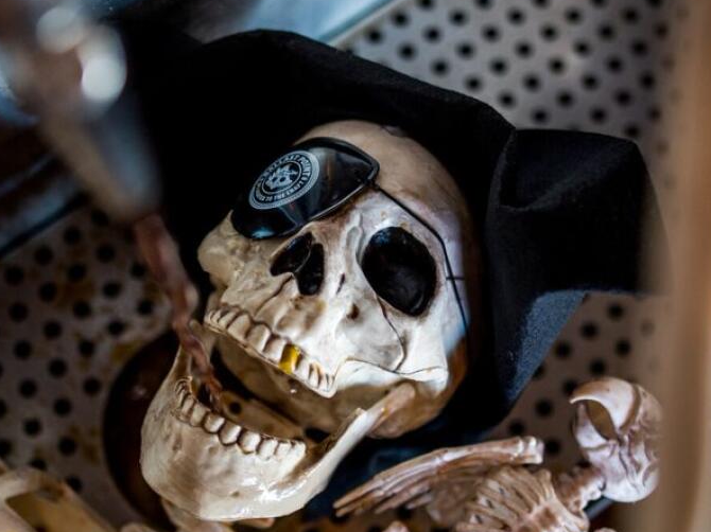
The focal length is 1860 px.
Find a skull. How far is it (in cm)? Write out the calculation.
Position in the image: (318, 338)
Endpoints: (188, 510), (444, 171)
Size in pixels = sqrt((444 - 188)^2 + (510 - 171)^2) = 425 px
Physical size: about 19.7 cm
Depth = focal length * physical size / size in pixels = 1860 * 19.7 / 425 = 86.2 cm
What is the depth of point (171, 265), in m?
0.955
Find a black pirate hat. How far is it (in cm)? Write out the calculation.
Position in the image: (498, 169)
Endpoints: (138, 65), (635, 290)
Size in pixels = sqrt((635 - 138)^2 + (290 - 65)^2) = 546 px
Physical size: about 26.1 cm
Depth = focal length * physical size / size in pixels = 1860 * 26.1 / 546 = 88.9 cm
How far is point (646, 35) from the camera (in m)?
1.097
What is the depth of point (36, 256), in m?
1.028
